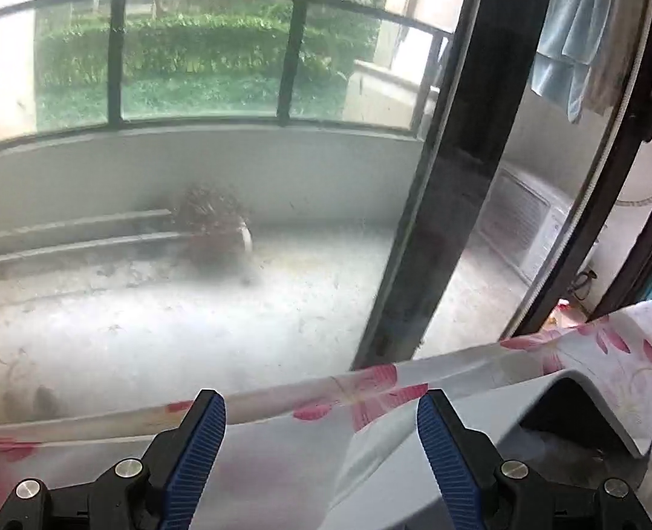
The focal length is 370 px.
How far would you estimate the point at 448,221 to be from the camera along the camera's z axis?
1.068 feet

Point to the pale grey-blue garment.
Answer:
[386,482]

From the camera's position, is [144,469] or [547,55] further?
[547,55]

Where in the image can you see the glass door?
(422, 239)

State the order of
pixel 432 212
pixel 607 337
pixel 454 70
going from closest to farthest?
pixel 454 70 < pixel 432 212 < pixel 607 337

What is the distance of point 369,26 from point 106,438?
323 mm

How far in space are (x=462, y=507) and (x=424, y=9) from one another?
0.296 metres

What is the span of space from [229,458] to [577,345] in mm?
364

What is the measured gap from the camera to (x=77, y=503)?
0.057 meters

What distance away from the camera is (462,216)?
1.068ft

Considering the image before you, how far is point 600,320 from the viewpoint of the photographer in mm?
376

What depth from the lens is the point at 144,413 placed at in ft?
0.656

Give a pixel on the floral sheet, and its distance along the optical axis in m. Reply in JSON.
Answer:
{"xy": [265, 506], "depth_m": 0.172}

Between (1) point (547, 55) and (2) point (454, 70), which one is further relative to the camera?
(1) point (547, 55)

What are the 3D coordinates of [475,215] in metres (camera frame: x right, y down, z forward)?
(0.139, -0.049, 0.329)

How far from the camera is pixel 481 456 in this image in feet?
0.245

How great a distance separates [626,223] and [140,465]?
2254 millimetres

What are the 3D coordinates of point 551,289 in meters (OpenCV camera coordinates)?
(0.301, 0.027, 0.430)

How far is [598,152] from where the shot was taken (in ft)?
1.089

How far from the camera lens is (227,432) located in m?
0.204
